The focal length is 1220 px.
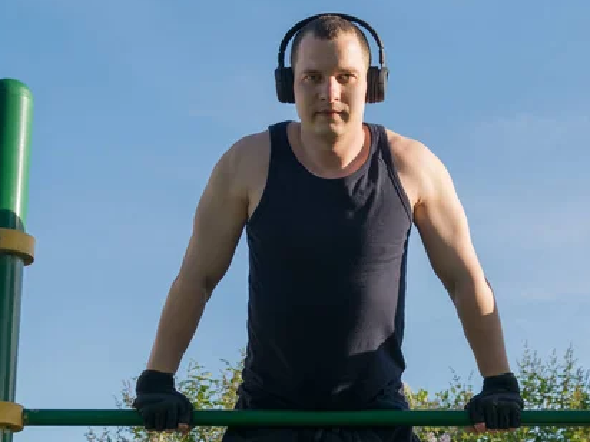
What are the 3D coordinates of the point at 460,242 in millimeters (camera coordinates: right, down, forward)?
(384, 50, 2825)

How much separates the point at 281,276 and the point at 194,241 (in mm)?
261

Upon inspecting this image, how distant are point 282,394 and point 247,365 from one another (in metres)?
0.14

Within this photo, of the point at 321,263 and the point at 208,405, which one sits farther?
the point at 208,405

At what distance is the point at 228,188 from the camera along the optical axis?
276 cm

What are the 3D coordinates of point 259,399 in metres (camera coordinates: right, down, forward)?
(-0.08, 0.40, 2.70)

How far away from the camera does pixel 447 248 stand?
111 inches

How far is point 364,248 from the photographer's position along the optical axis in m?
2.67

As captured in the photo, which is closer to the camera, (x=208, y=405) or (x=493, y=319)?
(x=493, y=319)

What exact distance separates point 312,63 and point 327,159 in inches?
8.5

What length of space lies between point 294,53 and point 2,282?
864mm

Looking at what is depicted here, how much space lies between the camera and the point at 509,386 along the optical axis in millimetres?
2722

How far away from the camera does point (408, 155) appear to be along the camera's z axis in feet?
9.20

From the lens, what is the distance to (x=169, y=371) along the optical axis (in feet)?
8.95

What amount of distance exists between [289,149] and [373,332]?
453 mm

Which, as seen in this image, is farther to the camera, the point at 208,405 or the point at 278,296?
the point at 208,405

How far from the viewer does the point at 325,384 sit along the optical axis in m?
2.65

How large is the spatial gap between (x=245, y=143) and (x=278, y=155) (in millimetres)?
96

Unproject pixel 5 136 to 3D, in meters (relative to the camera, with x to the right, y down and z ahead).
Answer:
(-0.70, -0.20, 2.97)

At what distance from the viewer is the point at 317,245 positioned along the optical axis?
265 cm

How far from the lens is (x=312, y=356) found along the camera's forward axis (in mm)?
2647
